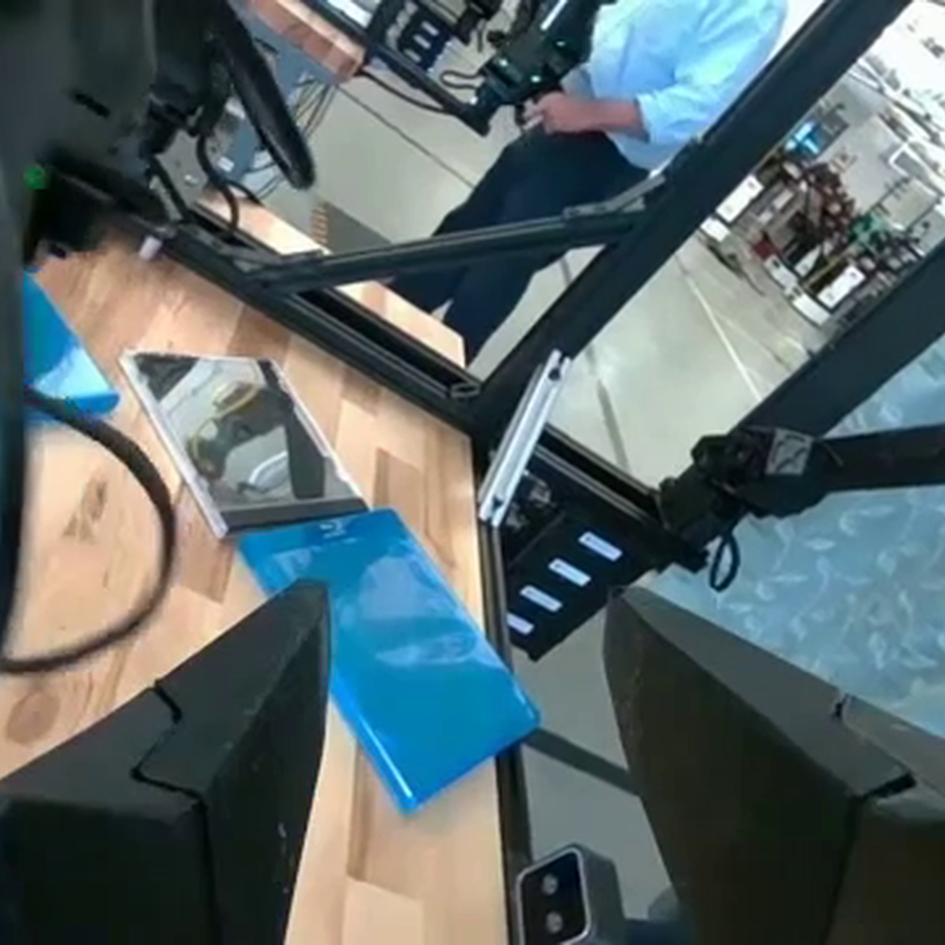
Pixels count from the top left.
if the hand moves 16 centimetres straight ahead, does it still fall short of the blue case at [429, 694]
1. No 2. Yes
2

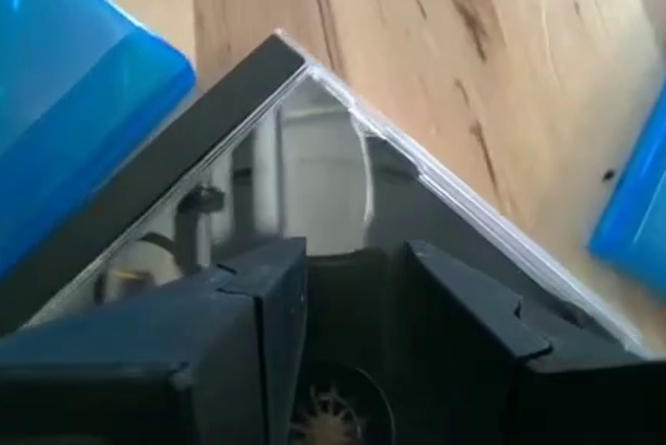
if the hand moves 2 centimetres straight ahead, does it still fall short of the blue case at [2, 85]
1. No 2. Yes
2

